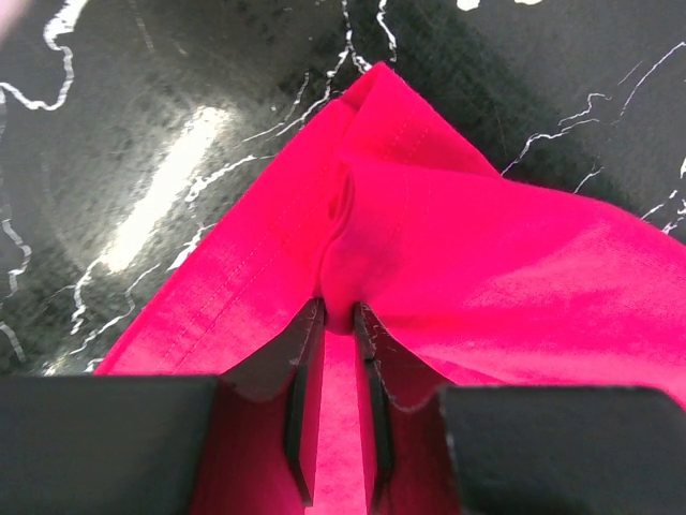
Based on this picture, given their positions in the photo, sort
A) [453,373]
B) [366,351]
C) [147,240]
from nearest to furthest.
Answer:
[366,351] < [147,240] < [453,373]

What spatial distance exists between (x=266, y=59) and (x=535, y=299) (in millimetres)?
122

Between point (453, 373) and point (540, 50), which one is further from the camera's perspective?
point (453, 373)

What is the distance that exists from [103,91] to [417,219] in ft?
0.345

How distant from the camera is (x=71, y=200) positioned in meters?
0.138

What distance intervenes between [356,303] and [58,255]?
10.5 centimetres

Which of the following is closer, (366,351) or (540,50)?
(366,351)

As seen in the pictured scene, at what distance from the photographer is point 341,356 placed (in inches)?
6.40

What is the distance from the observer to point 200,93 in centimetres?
12.9

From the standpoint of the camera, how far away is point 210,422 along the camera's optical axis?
34mm

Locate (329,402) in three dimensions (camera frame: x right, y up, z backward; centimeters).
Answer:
(-0.6, -5.7, -16.9)

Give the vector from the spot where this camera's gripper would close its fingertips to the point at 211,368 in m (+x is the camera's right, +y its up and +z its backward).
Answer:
(-0.049, -0.022, -0.010)

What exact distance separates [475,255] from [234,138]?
8.8 cm

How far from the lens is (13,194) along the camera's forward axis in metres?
0.136

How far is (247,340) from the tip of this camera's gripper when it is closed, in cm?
3.7

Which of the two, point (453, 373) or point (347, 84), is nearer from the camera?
point (347, 84)

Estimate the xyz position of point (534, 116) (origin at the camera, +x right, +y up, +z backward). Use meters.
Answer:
(0.062, 0.048, -0.137)

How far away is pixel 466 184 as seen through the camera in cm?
13.4

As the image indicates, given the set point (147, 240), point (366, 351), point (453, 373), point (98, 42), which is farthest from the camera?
point (453, 373)

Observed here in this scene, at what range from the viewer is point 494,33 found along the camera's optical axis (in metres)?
0.127

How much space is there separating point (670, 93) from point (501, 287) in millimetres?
84

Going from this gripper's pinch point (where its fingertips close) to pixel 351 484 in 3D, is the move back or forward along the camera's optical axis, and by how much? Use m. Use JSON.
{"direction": "forward", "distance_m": 0.036}

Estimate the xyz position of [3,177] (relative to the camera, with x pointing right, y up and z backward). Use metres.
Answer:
(-0.111, 0.027, -0.134)

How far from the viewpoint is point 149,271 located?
0.148m

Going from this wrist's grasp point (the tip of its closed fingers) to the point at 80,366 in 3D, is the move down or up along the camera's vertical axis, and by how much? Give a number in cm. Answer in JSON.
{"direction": "down", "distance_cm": 2.1}

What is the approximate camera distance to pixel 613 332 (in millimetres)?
159

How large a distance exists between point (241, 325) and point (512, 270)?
0.099 m
